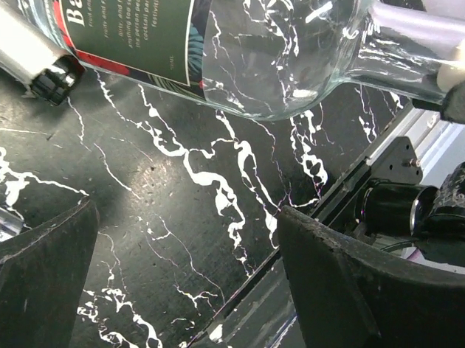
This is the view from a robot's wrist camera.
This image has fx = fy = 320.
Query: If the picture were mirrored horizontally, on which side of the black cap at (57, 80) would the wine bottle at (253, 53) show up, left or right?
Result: left
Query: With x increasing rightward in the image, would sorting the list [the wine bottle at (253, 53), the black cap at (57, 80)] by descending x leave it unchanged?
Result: yes
